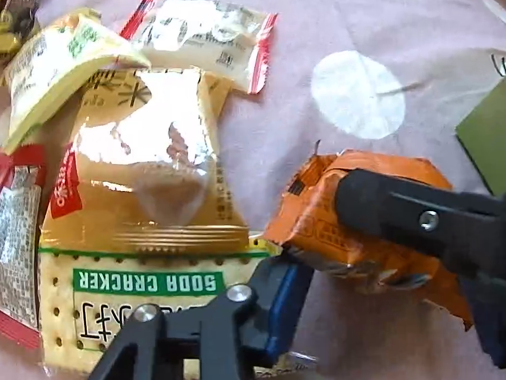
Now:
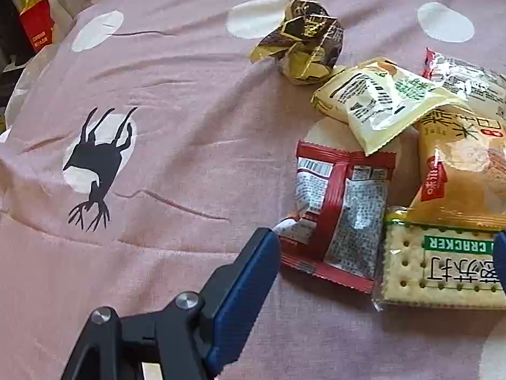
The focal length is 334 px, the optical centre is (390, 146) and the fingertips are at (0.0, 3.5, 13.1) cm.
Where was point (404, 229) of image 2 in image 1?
[51, 259]
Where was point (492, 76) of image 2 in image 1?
[227, 10]
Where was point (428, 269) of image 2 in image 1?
[80, 321]
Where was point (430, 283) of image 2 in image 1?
[87, 344]
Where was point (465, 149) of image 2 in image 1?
[124, 125]
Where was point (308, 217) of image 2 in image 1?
out of view
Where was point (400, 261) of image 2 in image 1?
[50, 308]
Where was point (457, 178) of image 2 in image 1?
[93, 176]
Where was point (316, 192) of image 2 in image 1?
out of view
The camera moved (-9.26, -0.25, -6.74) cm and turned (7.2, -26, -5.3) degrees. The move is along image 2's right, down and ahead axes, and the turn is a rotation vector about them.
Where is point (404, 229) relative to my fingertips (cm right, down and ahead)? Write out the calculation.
Match in image 1: (51, 259)
Lens distortion: too large to triangulate
Depth by eye ≈ 17.6 cm
Right of the camera = (x - centre x) · depth / focal length = (404 - 390) · 17.6 / 334 = 0.7 cm
Down from the camera = (y - centre y) · depth / focal length = (229 - 146) · 17.6 / 334 = 4.4 cm
Offset = (right, down, depth) - fingertips = (0.7, 4.4, 17.6) - (0.0, 3.5, 13.1) = (0.7, 0.9, 4.5) cm
Between the fingers? no
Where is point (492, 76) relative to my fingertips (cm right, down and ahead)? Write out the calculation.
Match in image 1: (227, 10)
Lens distortion: too large to triangulate
Depth by eye ≈ 27.7 cm
Right of the camera ≈ 8.9 cm
Down from the camera ≈ -6.1 cm
Offset = (right, down, depth) - fingertips = (8.9, -6.1, 27.7) - (0.0, 3.5, 13.1) = (8.9, -9.6, 14.6) cm
Between the fingers? no
